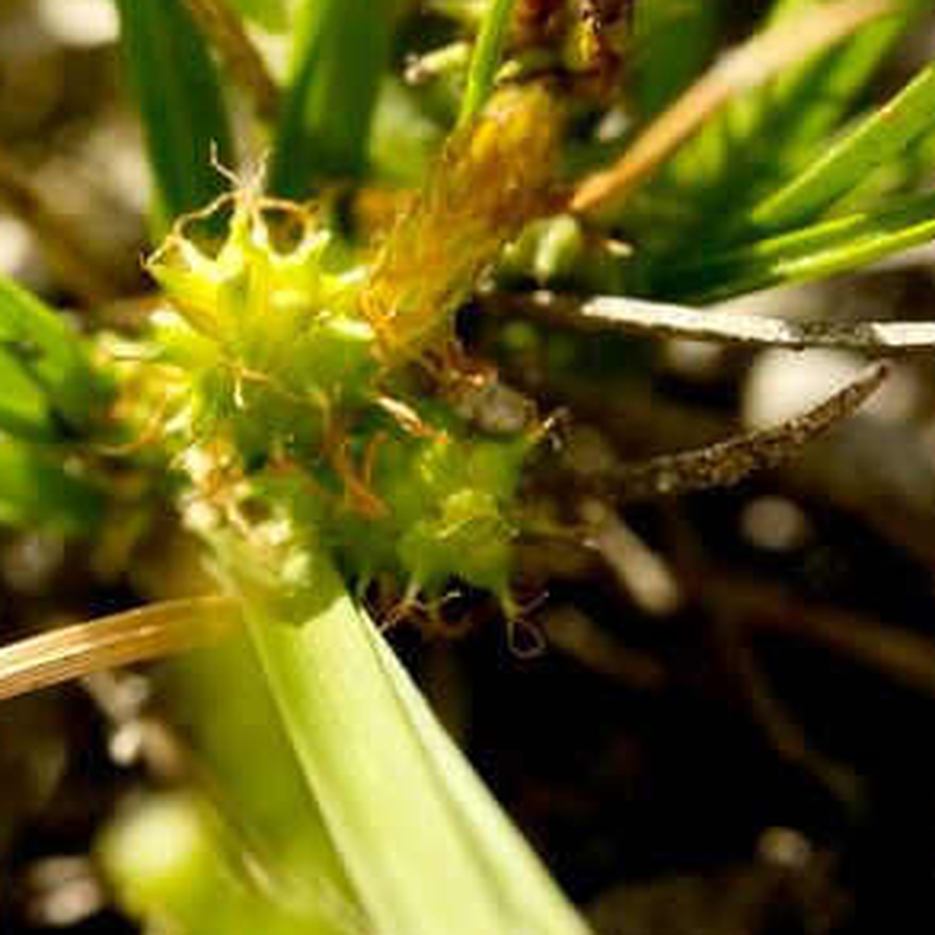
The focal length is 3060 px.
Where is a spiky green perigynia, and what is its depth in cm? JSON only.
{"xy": [320, 416], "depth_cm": 6.9}
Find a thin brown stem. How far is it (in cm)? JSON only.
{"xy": [818, 333], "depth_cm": 6.6}
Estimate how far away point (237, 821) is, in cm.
7.9
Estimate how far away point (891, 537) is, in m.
0.089
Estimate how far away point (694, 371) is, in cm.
9.5
